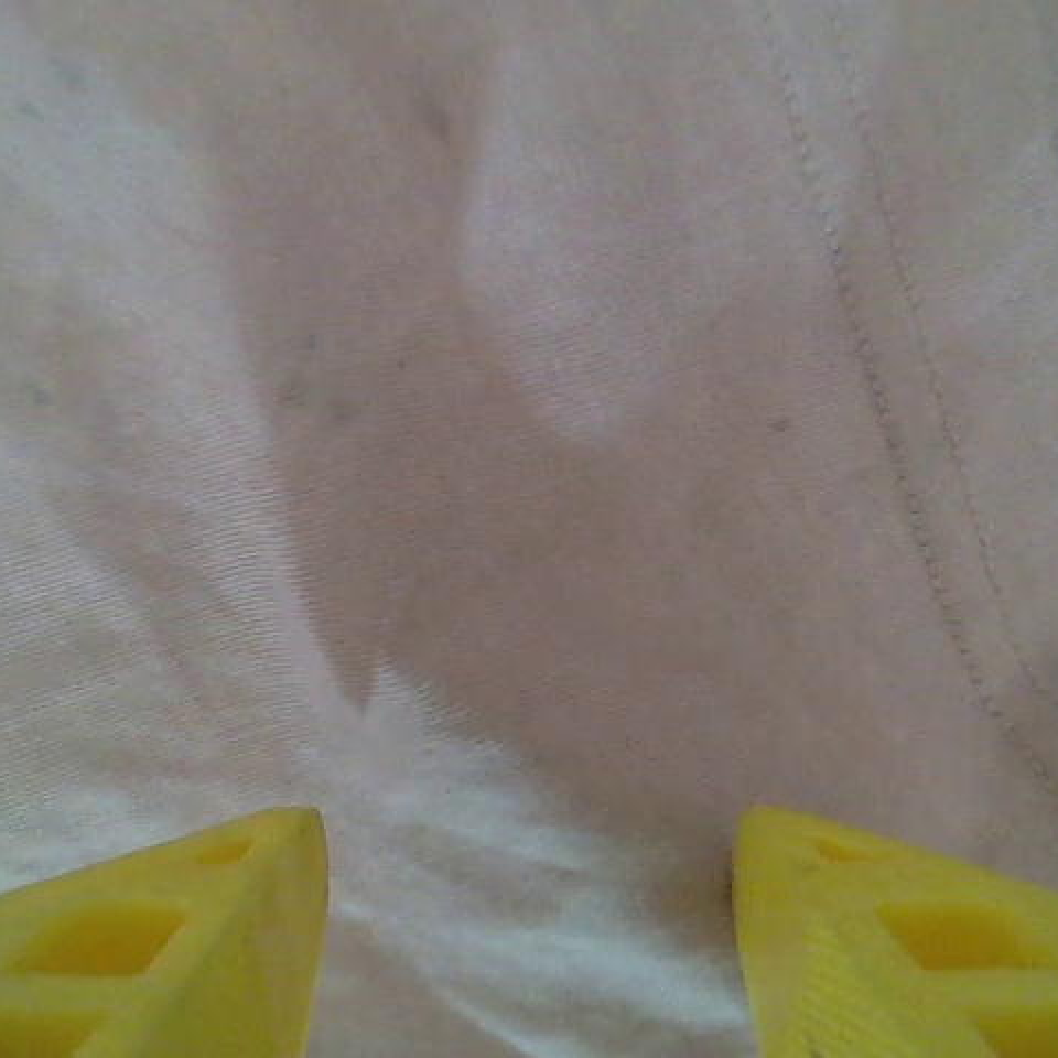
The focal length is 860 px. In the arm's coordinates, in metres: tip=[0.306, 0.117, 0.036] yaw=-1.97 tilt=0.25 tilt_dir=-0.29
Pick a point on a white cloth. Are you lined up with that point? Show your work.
White cloth: pixel (523, 435)
Spot straight below the gripper: (536, 757)
Offset right in the picture ≈ -0.001 m
Offset up in the picture ≈ 0.042 m
Picture right, in the arm's axes = (cos(yaw), sin(yaw)) = (cos(-1.97), sin(-1.97)) = (-0.389, -0.921)
Picture up, in the arm's axes = (-sin(yaw), cos(yaw)) = (0.921, -0.389)
Move = offset right * picture right + offset up * picture up = -0.001 * (-0.389, -0.921) + 0.042 * (0.921, -0.389) = (0.039, -0.015) m
Goal = tip + move = (0.306, 0.117) + (0.039, -0.015) = (0.345, 0.102) m
Length of the move = sqrt(0.039^2 + (-0.015)^2) = 0.042 m
Lined up (within 0.02 m)? 0.042 >= 0.02, so no
